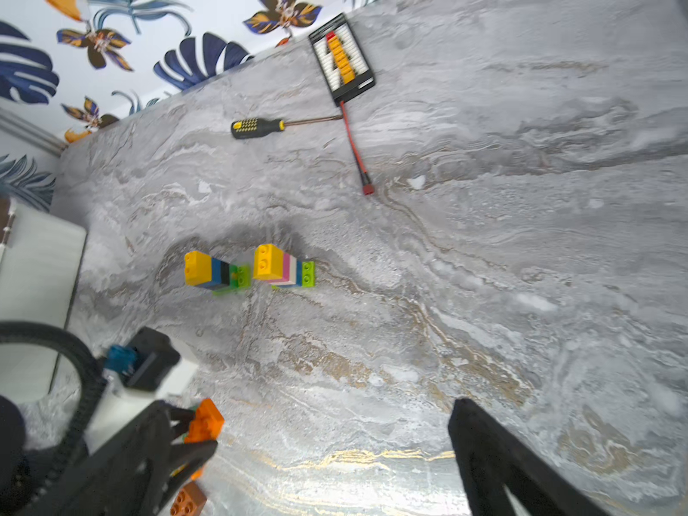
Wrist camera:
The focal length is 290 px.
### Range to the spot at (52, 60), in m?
I'd estimate 0.512 meters.

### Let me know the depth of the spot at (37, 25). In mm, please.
Close to 461 millimeters.

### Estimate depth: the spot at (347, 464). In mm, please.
The depth is 333 millimeters.

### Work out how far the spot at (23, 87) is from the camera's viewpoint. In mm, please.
Around 544 millimeters.

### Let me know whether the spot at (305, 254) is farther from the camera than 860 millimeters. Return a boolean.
false

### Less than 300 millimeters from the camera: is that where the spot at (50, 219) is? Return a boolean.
false

